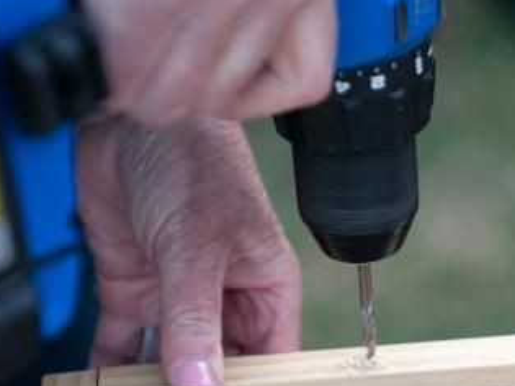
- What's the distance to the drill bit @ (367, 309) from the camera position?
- Approximately 827 mm.
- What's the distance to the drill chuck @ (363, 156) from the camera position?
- Approximately 763 mm.
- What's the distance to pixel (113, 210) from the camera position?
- Approximately 911 mm.
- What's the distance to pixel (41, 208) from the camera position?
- Approximately 674 mm.
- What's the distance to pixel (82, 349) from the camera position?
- Approximately 941 mm.
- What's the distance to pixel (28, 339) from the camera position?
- Approximately 671 mm.
